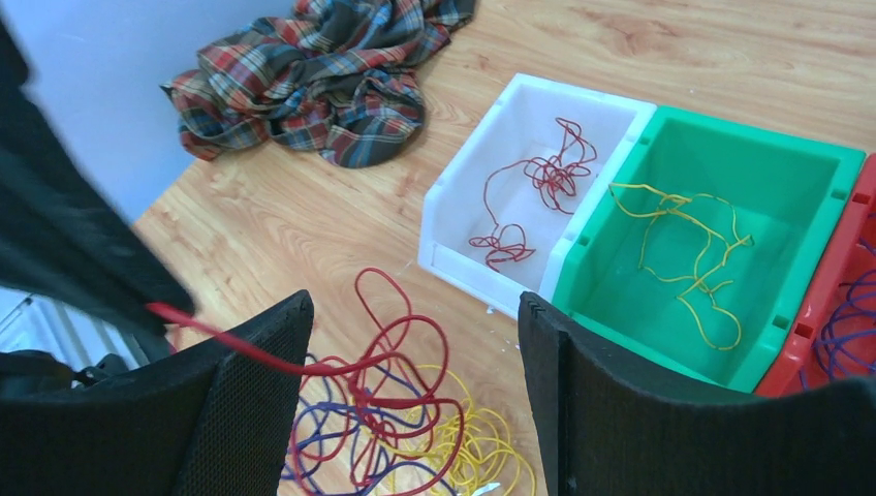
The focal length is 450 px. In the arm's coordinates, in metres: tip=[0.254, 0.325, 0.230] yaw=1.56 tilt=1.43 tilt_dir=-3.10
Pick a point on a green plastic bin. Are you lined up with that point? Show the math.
Green plastic bin: pixel (783, 176)
Where the gripper would land, going straight down: (517, 420)
Offset right in the image ≈ 0.200 m
Offset up in the image ≈ 0.134 m
Image right, in the arm's axes = (cos(yaw), sin(yaw)) = (cos(1.56), sin(1.56)) = (0.011, 1.000)
Image up, in the arm's axes = (-sin(yaw), cos(yaw)) = (-1.000, 0.011)
Move = offset right × image right + offset up × image up = 0.200 × (0.011, 1.000) + 0.134 × (-1.000, 0.011) = (-0.132, 0.201) m
Target = tip + move = (0.254, 0.325) + (-0.132, 0.201) = (0.122, 0.526) m
Distance to move = √((-0.132)² + 0.201²) = 0.240 m
Lined up (within 0.02 m)? 0.240 ≥ 0.02, so no
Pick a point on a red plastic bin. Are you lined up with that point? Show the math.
Red plastic bin: pixel (847, 258)
Where the gripper would land, going straight down: (517, 420)
Offset right in the image ≈ 0.196 m
Offset up in the image ≈ 0.058 m
Image right, in the arm's axes = (cos(yaw), sin(yaw)) = (cos(1.56), sin(1.56)) = (0.011, 1.000)
Image up, in the arm's axes = (-sin(yaw), cos(yaw)) = (-1.000, 0.011)
Move = offset right × image right + offset up × image up = 0.196 × (0.011, 1.000) + 0.058 × (-1.000, 0.011) = (-0.056, 0.197) m
Target = tip + move = (0.254, 0.325) + (-0.056, 0.197) = (0.198, 0.522) m
Distance to move = √((-0.056)² + 0.197²) = 0.205 m
Lined up (within 0.02 m)? 0.205 ≥ 0.02, so no
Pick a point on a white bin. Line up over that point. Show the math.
White bin: pixel (519, 133)
Where the gripper would land, going straight down: (517, 420)
Offset right in the image ≈ 0.030 m
Offset up in the image ≈ 0.239 m
Image right, in the arm's axes = (cos(yaw), sin(yaw)) = (cos(1.56), sin(1.56)) = (0.011, 1.000)
Image up, in the arm's axes = (-sin(yaw), cos(yaw)) = (-1.000, 0.011)
Move = offset right × image right + offset up × image up = 0.030 × (0.011, 1.000) + 0.239 × (-1.000, 0.011) = (-0.239, 0.033) m
Target = tip + move = (0.254, 0.325) + (-0.239, 0.033) = (0.015, 0.358) m
Distance to move = √((-0.239)² + 0.033²) = 0.241 m
Lined up before moving (within 0.02 m)? 0.241 ≥ 0.02, so no
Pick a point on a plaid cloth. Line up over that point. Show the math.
Plaid cloth: pixel (302, 83)
Where the gripper would land, going straight down: (517, 420)
Offset right in the image ≈ -0.199 m
Offset up in the image ≈ 0.358 m
Image right, in the arm's axes = (cos(yaw), sin(yaw)) = (cos(1.56), sin(1.56)) = (0.011, 1.000)
Image up, in the arm's axes = (-sin(yaw), cos(yaw)) = (-1.000, 0.011)
Move = offset right × image right + offset up × image up = -0.199 × (0.011, 1.000) + 0.358 × (-1.000, 0.011) = (-0.360, -0.195) m
Target = tip + move = (0.254, 0.325) + (-0.360, -0.195) = (-0.106, 0.130) m
Distance to move = √((-0.360)² + (-0.195)²) = 0.409 m
Lined up before moving (within 0.02 m)? 0.409 ≥ 0.02, so no
